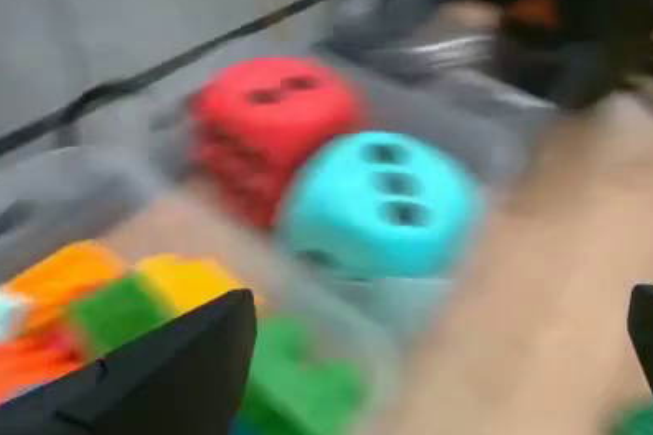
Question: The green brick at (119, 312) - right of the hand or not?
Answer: no

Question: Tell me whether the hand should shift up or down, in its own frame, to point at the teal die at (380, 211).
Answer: down

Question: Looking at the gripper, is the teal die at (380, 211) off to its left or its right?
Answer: left

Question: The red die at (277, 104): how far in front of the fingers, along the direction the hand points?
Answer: 206 millimeters

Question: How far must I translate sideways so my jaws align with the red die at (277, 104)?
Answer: left 74 millimeters

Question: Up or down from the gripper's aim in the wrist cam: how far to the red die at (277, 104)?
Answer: up 9 millimeters

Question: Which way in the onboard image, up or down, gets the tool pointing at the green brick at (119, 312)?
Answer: down

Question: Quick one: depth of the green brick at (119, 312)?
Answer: 225 millimeters

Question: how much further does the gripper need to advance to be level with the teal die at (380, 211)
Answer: 145 millimeters

